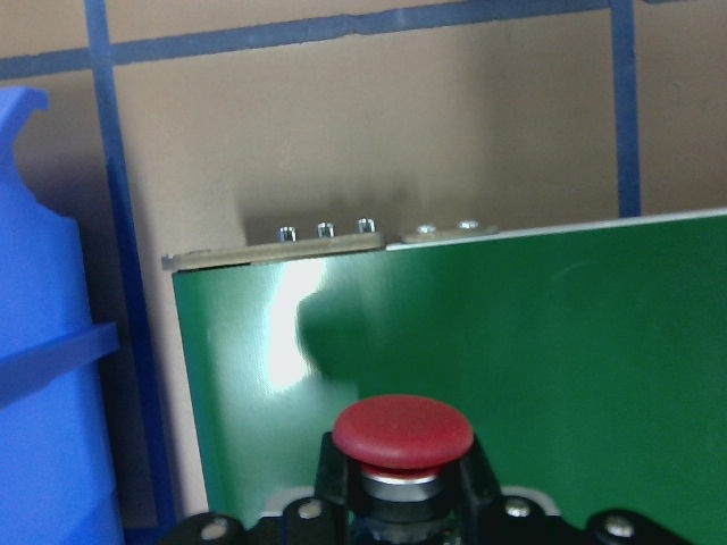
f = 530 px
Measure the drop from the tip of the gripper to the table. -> 0.099 m
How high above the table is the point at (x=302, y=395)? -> 0.070 m
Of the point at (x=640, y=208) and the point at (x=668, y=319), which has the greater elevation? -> the point at (x=668, y=319)
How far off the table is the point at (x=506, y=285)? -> 0.070 m
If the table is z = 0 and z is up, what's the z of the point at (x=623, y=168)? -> 0.000 m
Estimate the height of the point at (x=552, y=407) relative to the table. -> 0.070 m
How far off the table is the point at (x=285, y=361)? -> 0.070 m
